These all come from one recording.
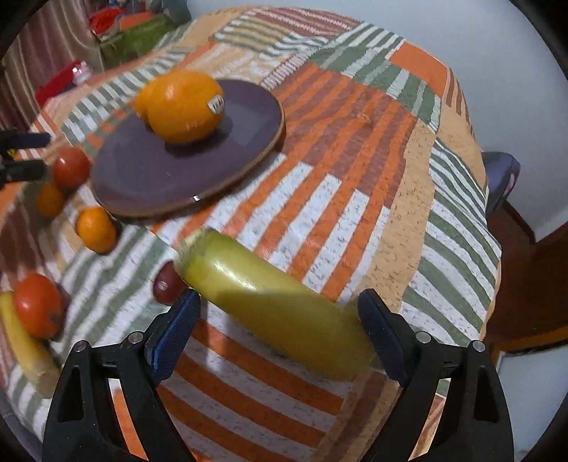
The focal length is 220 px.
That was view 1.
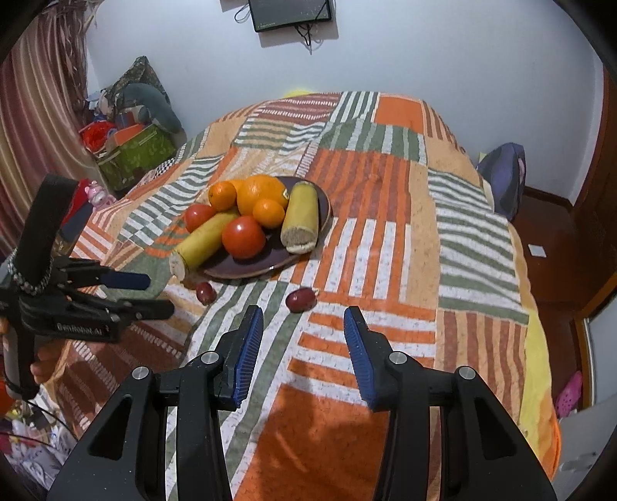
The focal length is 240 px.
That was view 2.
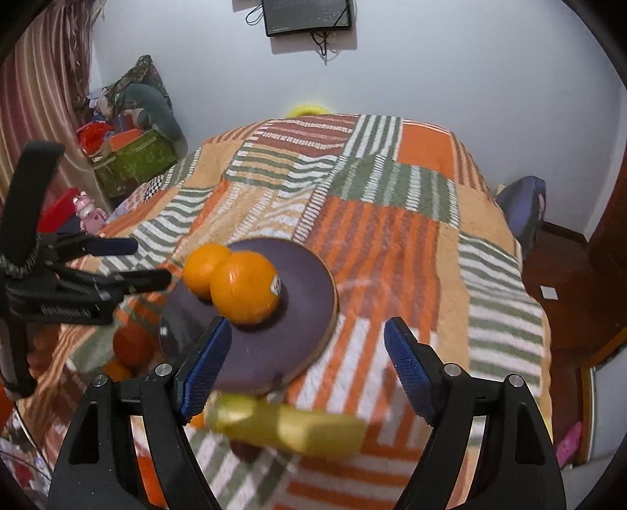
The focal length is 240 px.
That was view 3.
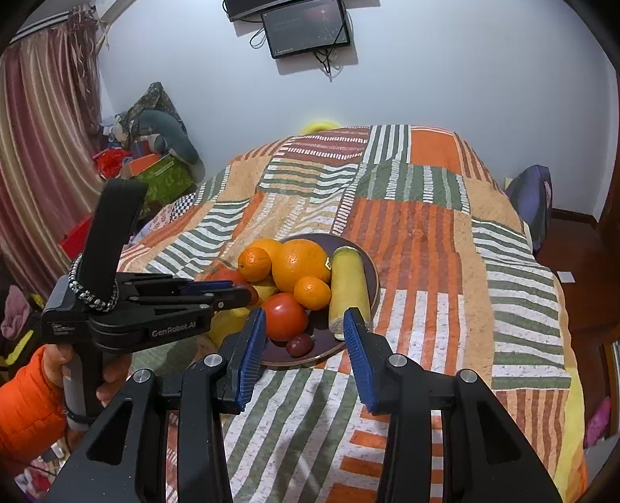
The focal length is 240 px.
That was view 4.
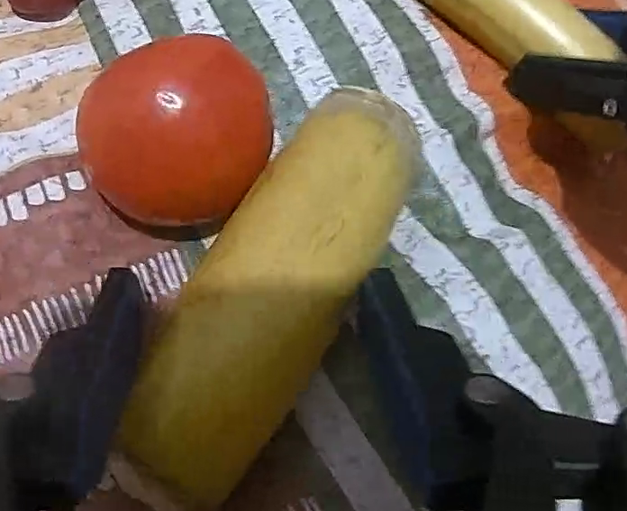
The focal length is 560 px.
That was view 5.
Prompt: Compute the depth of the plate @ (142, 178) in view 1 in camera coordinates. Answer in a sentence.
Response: It's 0.160 metres away.

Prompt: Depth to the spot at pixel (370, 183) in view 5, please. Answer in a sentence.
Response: It's 0.125 metres away.

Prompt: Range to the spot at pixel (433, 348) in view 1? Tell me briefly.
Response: 0.058 metres, roughly.

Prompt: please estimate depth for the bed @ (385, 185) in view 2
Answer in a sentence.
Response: It's 0.343 metres away.

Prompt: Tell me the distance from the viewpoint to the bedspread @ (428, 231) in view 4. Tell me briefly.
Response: Roughly 0.330 metres from the viewpoint.

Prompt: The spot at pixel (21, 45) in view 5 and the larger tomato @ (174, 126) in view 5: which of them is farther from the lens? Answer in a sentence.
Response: The spot at pixel (21, 45) in view 5, it's more distant.

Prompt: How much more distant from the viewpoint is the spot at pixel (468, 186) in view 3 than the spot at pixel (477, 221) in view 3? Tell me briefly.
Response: Something like 0.051 metres.

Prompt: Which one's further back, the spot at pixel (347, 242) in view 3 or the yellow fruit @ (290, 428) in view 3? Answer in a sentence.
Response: It's the spot at pixel (347, 242) in view 3.

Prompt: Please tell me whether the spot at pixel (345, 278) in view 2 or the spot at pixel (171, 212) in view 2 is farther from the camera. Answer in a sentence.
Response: The spot at pixel (171, 212) in view 2, it's more distant.

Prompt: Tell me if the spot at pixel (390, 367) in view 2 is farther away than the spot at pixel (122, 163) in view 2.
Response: no

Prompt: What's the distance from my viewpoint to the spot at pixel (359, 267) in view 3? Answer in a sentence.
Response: It's about 0.265 metres away.

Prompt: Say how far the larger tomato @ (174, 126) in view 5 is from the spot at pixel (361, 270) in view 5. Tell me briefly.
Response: Roughly 0.053 metres in a straight line.

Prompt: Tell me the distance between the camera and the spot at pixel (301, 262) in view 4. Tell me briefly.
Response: About 0.248 metres.

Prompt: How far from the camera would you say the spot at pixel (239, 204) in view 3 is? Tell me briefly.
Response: Looks like 0.384 metres.

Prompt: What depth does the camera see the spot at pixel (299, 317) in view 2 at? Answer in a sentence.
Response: I'd estimate 0.209 metres.

